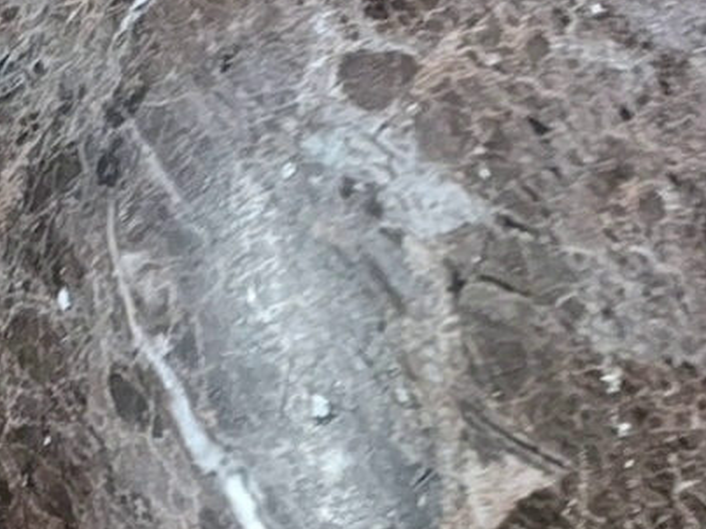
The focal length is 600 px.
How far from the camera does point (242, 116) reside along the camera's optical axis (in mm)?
130

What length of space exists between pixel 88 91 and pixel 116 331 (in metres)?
0.068

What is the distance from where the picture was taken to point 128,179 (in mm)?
136

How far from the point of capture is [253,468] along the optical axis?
0.110 m

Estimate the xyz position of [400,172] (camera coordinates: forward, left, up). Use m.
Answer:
(0.115, -0.009, 0.018)

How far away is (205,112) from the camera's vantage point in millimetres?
133

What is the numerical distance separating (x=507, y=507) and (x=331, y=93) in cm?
8.9

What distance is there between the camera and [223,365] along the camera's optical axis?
0.117 meters

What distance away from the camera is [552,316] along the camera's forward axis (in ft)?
0.329

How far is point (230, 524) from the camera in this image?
10.9cm

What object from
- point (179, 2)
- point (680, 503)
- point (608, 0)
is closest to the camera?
point (680, 503)

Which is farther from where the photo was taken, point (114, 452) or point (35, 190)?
point (35, 190)

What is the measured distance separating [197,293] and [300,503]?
0.048 metres

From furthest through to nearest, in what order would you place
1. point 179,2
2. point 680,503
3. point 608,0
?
point 179,2 > point 608,0 > point 680,503

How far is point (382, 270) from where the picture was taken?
0.111m

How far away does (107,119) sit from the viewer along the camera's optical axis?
0.143m

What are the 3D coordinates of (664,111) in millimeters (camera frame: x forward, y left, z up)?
(102, -59, 31)

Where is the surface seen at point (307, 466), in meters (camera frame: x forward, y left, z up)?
(0.107, 0.009, -0.037)

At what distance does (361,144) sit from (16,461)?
11.3 centimetres

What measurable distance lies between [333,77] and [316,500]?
8.6 cm

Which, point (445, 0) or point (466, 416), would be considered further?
point (445, 0)

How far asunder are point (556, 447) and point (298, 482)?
4.8 cm

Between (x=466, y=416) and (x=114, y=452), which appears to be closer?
(x=466, y=416)
